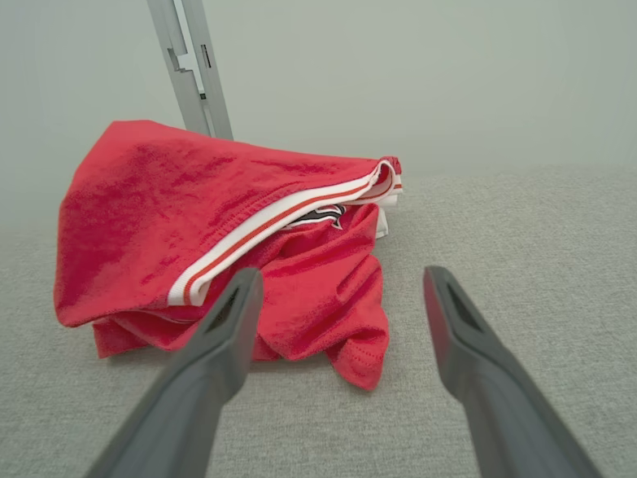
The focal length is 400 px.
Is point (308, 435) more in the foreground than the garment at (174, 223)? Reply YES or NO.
YES
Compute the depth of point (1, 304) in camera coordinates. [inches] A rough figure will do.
I'd say 12 inches.
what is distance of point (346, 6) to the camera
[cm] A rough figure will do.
Roughly 62 centimetres.
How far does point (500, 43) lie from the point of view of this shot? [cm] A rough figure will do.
About 65 centimetres from the camera.
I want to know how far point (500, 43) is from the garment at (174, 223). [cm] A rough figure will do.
approx 64 centimetres
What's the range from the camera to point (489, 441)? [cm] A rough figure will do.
Estimated at 7 centimetres.
